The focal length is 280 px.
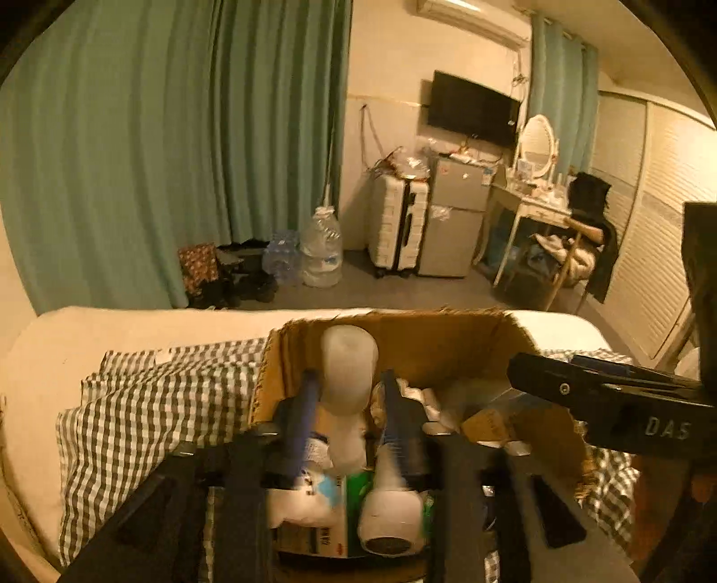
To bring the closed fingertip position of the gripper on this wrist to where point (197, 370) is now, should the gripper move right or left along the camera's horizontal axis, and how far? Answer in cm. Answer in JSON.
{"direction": "left", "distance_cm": 21.9}

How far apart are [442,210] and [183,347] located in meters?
1.545

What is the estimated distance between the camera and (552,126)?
1.393m

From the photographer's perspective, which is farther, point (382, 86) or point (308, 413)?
point (382, 86)

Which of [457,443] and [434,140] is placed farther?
[434,140]

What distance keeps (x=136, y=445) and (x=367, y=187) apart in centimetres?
191.0

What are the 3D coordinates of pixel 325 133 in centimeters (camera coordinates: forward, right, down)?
(157.9, -16.3, -115.0)

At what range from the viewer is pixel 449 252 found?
1.716 meters

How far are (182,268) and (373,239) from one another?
4.000ft

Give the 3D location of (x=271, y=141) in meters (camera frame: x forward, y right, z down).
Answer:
(1.606, -0.537, -1.133)

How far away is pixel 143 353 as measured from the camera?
0.377 m

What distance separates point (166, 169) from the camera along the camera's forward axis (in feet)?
3.679

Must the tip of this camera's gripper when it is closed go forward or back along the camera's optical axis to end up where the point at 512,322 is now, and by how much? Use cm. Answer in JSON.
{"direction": "forward", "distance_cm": 13.4}

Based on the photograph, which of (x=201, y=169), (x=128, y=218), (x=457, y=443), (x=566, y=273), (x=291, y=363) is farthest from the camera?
(x=201, y=169)

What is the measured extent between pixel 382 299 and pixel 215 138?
1563mm

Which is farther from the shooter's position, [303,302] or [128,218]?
[303,302]

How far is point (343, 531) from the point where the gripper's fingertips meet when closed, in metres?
0.120

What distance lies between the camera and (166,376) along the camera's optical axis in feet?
1.074

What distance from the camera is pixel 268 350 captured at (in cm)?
22.0

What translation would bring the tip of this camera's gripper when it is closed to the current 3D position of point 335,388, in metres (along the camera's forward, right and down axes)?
(-0.013, -0.006, 0.002)

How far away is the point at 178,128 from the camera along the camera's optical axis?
1.096 m

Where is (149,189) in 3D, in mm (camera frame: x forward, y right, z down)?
(899, -885, -516)

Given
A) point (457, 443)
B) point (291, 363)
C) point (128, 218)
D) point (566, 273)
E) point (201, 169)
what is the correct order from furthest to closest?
point (201, 169)
point (566, 273)
point (128, 218)
point (291, 363)
point (457, 443)

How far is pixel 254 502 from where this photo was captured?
4.8 cm

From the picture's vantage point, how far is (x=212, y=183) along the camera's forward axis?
1.628m

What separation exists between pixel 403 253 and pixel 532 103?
5.536 feet

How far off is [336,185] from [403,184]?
0.572m
